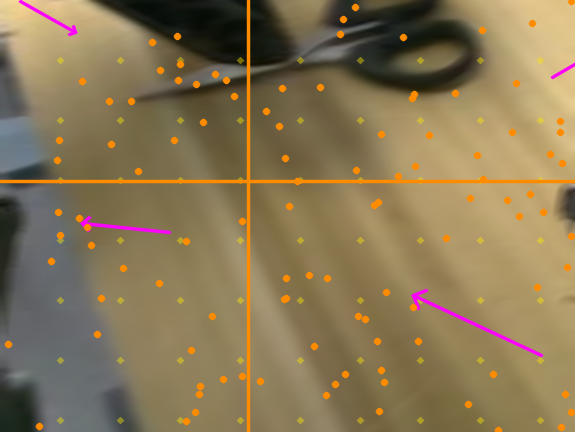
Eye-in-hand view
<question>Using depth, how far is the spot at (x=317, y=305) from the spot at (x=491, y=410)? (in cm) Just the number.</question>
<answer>5.9</answer>
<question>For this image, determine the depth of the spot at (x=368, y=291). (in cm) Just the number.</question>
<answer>26.1</answer>
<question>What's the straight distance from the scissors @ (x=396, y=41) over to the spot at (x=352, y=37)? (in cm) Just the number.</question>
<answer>1.7</answer>
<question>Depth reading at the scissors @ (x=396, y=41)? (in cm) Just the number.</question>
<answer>31.1</answer>
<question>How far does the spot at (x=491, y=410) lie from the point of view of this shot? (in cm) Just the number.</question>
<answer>24.4</answer>
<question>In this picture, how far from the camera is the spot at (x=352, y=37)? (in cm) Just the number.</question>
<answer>31.3</answer>
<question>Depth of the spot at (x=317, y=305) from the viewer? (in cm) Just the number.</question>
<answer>25.8</answer>
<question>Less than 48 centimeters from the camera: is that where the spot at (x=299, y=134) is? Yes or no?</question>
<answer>Yes</answer>
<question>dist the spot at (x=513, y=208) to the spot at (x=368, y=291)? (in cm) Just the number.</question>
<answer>6.1</answer>
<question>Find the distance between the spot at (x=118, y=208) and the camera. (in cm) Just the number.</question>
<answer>27.2</answer>
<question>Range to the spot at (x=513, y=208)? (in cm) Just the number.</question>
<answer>27.9</answer>
